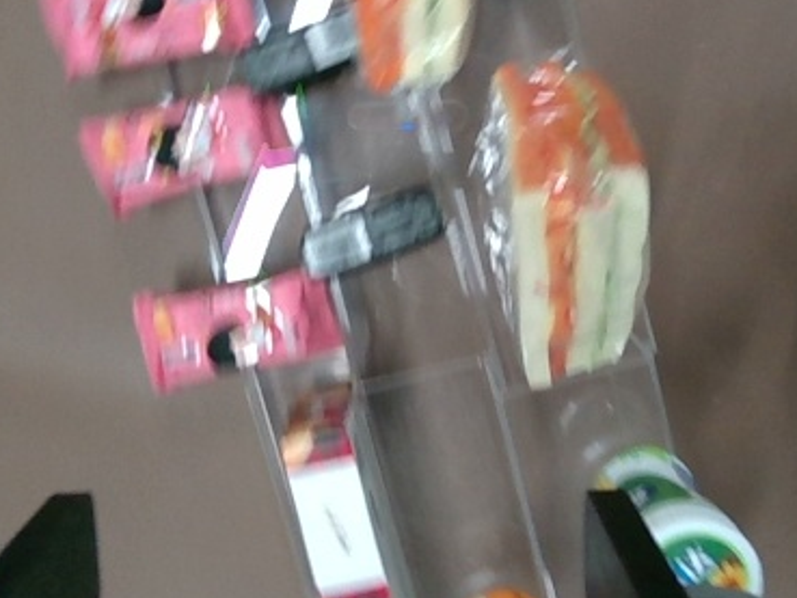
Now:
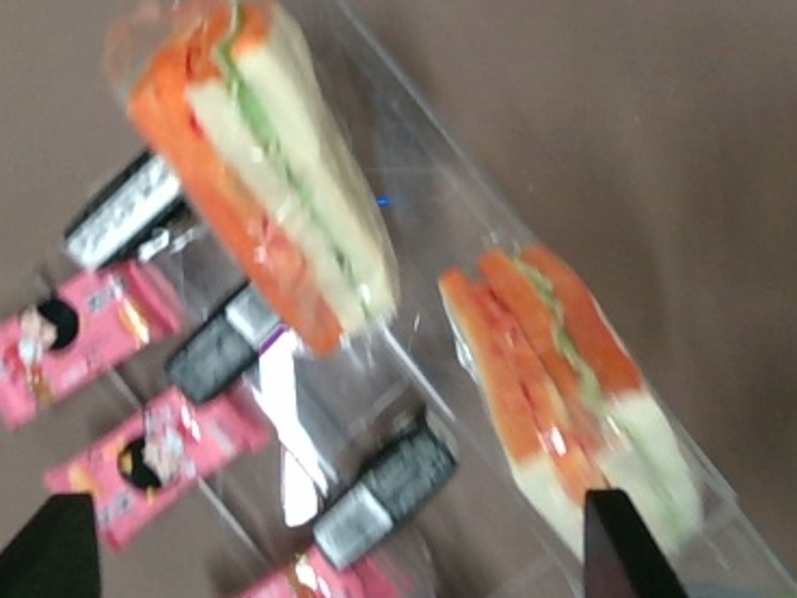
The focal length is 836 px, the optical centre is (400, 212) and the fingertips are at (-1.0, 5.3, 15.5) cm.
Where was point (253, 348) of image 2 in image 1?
[315, 68]
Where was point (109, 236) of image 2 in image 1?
out of view
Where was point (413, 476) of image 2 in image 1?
[404, 225]
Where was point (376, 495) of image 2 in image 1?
[368, 229]
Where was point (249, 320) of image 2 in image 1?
[325, 39]
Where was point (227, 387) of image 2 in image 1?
[275, 99]
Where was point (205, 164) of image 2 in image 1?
out of view
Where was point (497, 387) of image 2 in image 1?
[522, 140]
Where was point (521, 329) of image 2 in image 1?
[557, 110]
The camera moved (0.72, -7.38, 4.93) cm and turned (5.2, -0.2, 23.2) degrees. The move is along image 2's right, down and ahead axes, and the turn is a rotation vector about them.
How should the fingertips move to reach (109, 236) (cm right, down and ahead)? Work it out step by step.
Match in image 1: out of view, so can't triangulate
Estimated depth ≈ 35.9 cm
Right of the camera = (x - centre x) × depth / focal length = (109 - 400) × 35.9 / 836 = -12.5 cm
Down from the camera = (y - centre y) × depth / focal length = (236 - 212) × 35.9 / 836 = 1.0 cm
From the fingertips = (right, down, depth) - fingertips = (-12.5, 1.0, 35.9) - (-1.0, 5.3, 15.5) = (-11.5, -4.3, 20.4) cm
Would the fingertips close on that exact spot? no
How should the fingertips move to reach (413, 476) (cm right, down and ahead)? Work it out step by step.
Match in image 1: (404, 225)
Lens distortion: small
With the camera's turn undone = (404, 225) rotated by (-5.2, 0.2, -23.2) degrees = (427, 296)
Shift in y = 296 - 476 = -180 px
Pixels from centre = 296 - 212 = 84 px
Depth = (focal length × move down - pixels from centre × move ahead) / shift = (836 × (-7.38) - 84 × 4.93) / (-180) = (-6169.68 - 414.12) / (-180) = -6583.8 / (-180) = 36.6 cm
Right of the camera = (x - centre x) × depth / focal length = (413 - 400) × 36.6 / 836 = 0.6 cm
Down from the camera = (y - centre y) × depth / focal length = (476 - 212) × 36.6 / 836 = 11.6 cm
From the fingertips = (right, down, depth) - fingertips = (0.6, 11.6, 36.6) - (-1.0, 5.3, 15.5) = (1.6, 6.3, 21.1) cm
Would the fingertips close on that exact spot? no
